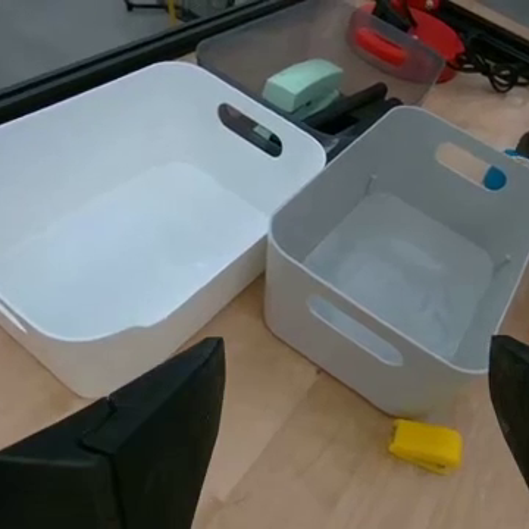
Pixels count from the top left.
**Question:** So how far away from us is the small yellow block in this picture? I need it in mm. Format: JSON
**Answer:** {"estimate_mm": 259}

**Question:** Planning a pinch grasp on the small yellow block: how wide is it? I need it in mm. Format: JSON
**Answer:** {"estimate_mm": 23}

**Question:** How long is the small yellow block physically? I need it in mm. Format: JSON
**Answer:** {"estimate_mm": 36}

